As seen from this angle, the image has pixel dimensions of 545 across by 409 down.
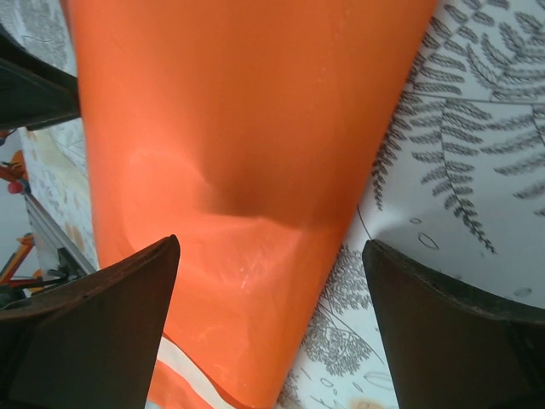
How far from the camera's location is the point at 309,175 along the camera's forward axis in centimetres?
14.1

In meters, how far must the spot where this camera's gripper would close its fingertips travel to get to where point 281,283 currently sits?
0.025

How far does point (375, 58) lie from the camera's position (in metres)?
0.117

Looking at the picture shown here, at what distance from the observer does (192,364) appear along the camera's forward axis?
228mm

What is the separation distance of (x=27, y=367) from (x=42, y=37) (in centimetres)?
43.9

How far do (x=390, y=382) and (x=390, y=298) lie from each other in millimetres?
72

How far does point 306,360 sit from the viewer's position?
0.200m

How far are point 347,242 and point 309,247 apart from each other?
0.76 inches

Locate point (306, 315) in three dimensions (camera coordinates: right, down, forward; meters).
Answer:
(0.017, 0.058, 0.173)

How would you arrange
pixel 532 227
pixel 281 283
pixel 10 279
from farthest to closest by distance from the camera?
1. pixel 10 279
2. pixel 281 283
3. pixel 532 227

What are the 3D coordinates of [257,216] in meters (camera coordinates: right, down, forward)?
(-0.008, 0.006, 0.160)

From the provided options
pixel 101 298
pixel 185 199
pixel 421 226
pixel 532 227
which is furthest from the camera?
pixel 185 199

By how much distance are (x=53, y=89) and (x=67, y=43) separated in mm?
160

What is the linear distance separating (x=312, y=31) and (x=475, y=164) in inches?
2.94

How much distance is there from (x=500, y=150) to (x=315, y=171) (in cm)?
6.5

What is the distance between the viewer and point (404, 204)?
0.134m

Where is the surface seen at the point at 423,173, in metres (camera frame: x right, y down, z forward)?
(0.056, -0.011, 0.126)

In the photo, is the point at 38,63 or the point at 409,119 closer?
the point at 409,119

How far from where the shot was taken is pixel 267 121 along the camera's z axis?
0.144 m

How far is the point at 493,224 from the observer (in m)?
0.114

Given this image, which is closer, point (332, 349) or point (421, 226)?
point (421, 226)

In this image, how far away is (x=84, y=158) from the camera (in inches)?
14.84

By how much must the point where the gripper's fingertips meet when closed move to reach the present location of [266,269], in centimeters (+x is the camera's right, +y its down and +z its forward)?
(-0.2, 1.4, 1.6)

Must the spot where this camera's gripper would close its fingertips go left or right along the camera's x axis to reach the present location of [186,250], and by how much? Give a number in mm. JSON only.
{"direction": "left", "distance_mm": 50}

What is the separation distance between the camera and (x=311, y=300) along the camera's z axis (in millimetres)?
168

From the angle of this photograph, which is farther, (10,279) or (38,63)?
(10,279)

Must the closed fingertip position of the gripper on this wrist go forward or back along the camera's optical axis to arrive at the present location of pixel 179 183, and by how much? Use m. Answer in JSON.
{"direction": "forward", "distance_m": 0.035}
